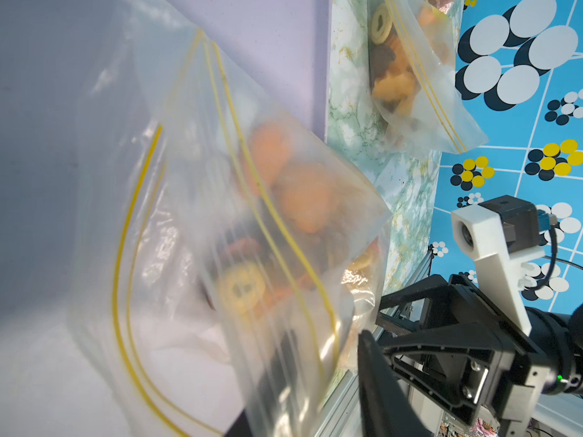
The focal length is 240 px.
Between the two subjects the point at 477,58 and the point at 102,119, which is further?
the point at 477,58

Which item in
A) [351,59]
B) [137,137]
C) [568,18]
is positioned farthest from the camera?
[568,18]

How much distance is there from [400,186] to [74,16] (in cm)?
41.7

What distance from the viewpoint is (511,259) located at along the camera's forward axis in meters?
0.156

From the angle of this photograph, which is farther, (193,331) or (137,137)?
(193,331)

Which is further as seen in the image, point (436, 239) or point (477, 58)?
point (436, 239)

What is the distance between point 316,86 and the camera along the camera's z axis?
189 millimetres

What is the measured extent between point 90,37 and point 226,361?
0.174m

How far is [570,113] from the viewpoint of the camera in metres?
0.443

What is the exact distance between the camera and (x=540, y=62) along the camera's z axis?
462mm

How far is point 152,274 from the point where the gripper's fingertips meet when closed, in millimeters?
87

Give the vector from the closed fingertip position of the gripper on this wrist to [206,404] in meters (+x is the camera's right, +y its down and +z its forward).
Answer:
(-0.066, 0.067, 0.076)

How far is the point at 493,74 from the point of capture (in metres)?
0.522

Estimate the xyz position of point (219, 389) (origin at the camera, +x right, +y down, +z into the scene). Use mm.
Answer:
(-47, 107, 179)

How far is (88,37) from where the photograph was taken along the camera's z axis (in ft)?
0.309

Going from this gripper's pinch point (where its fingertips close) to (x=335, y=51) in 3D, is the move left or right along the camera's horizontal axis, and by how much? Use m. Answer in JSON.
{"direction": "right", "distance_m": 0.025}

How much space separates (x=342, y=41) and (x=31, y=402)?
0.881ft

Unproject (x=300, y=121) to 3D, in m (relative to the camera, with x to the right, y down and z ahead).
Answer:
(0.008, -0.069, 0.182)

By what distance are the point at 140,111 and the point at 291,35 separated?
10.9 cm

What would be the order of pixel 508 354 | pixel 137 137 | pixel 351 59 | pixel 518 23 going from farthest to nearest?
pixel 518 23, pixel 351 59, pixel 508 354, pixel 137 137

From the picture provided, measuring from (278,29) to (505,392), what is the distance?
26.7cm

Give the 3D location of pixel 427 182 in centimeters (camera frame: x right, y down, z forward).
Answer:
(34.0, -8.5, 56.7)

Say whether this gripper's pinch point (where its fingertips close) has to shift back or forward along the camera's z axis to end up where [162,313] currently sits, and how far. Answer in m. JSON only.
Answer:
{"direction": "forward", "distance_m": 0.040}

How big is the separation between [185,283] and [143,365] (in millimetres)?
40

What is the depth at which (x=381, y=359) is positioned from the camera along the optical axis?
76 mm

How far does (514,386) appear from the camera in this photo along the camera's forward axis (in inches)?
5.80

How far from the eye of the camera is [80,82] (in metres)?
0.096
